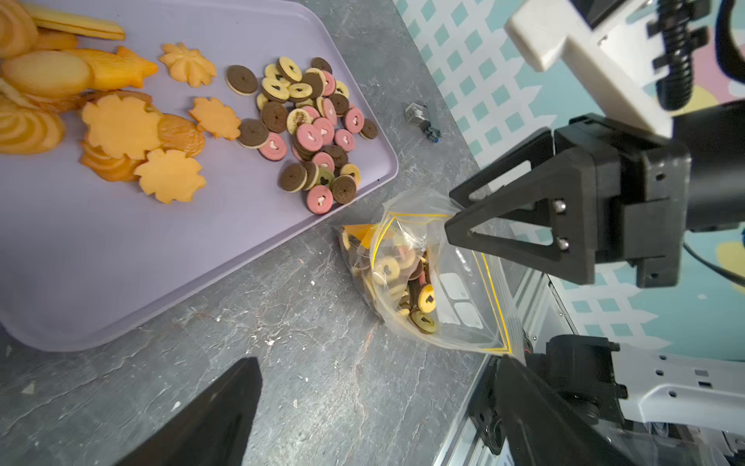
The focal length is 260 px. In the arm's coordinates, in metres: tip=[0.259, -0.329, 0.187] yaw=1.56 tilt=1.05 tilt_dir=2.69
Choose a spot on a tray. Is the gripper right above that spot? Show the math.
Tray: at (363, 163)
Spot straight below the gripper: (254, 363)
Gap right in the picture ~ 0.100 m
Gap up in the picture ~ 0.234 m
Picture right, in the arm's axes = (cos(yaw), sin(yaw)) = (cos(1.56), sin(1.56)) = (0.011, 1.000)
Picture up, in the arm's axes = (-sin(yaw), cos(yaw)) = (-1.000, 0.011)
Move = gap right * picture right + gap up * picture up = 0.100 * (0.011, 1.000) + 0.234 * (-1.000, 0.011) = (-0.233, 0.103) m
Target = tip + move = (0.259, -0.329) + (-0.233, 0.103) = (0.026, -0.226) m
Length of the move = sqrt((-0.233)**2 + 0.103**2) = 0.255 m
Lined up (within 0.02 m)? 0.255 >= 0.02, so no
